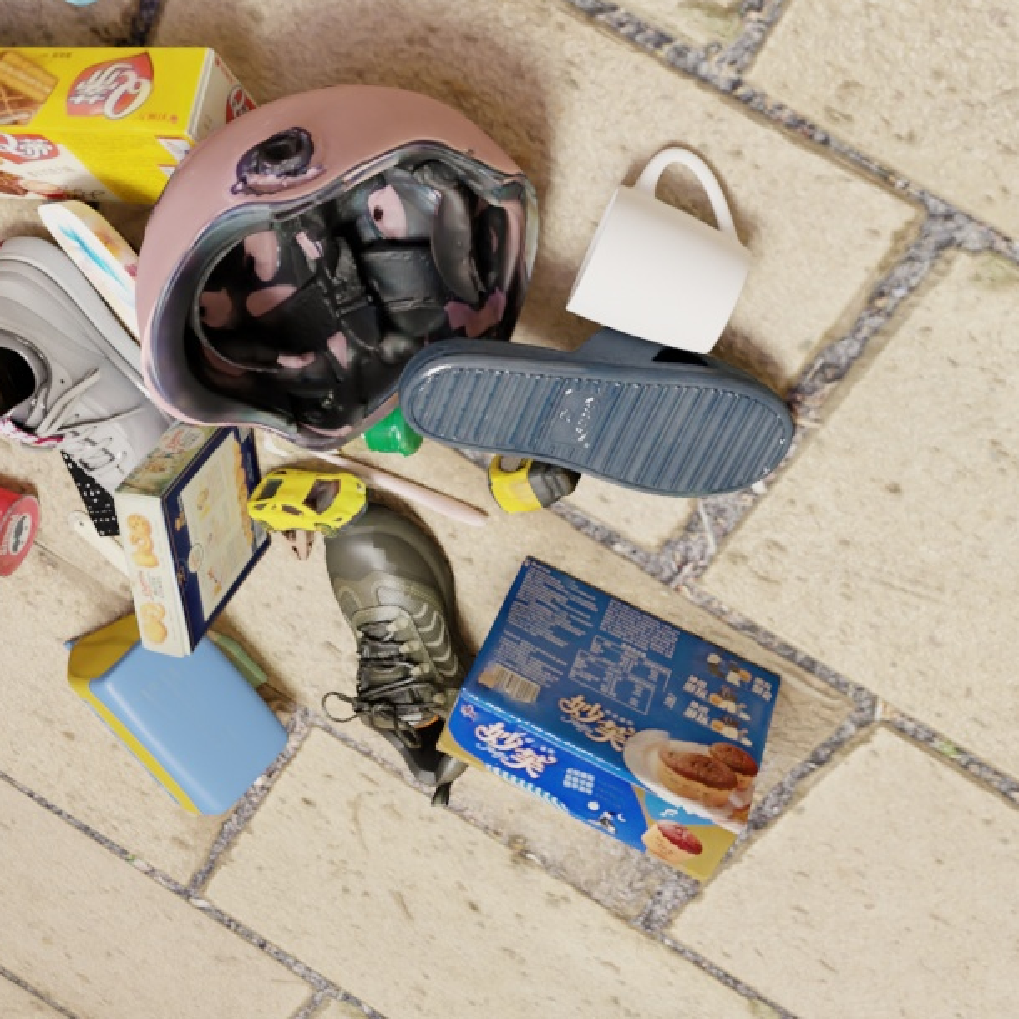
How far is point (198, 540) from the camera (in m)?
1.117
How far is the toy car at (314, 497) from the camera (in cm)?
113.8
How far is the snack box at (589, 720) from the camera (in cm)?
107.5
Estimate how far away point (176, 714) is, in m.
1.265
